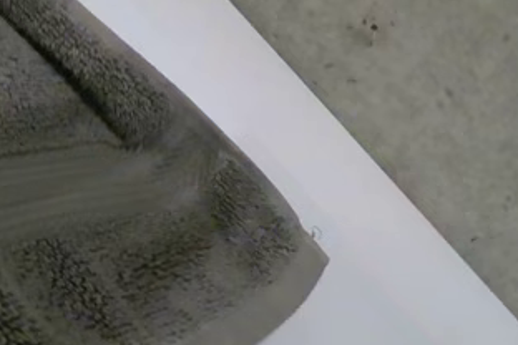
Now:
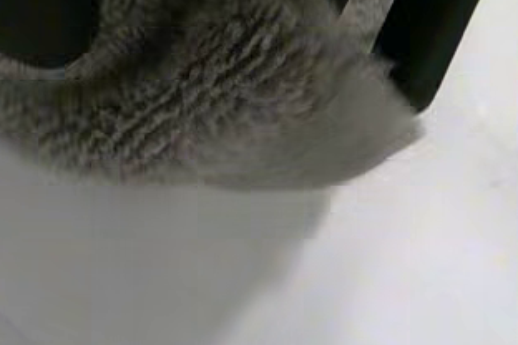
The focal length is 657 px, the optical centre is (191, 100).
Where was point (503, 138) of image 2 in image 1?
out of view
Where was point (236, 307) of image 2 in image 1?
out of view
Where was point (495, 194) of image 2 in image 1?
out of view
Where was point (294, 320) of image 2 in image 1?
out of view
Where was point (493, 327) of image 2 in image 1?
out of view
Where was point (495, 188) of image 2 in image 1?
out of view
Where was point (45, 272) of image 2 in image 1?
out of view
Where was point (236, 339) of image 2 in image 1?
out of view
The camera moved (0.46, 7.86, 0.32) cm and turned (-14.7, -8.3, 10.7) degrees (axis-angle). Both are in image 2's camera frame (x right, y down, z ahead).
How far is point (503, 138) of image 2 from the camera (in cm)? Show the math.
Same point in image 1: out of view, so can't triangulate
Estimated depth ~ 22.8 cm
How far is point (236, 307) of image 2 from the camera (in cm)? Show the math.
Same point in image 1: out of view, so can't triangulate
Estimated depth ~ 13.4 cm
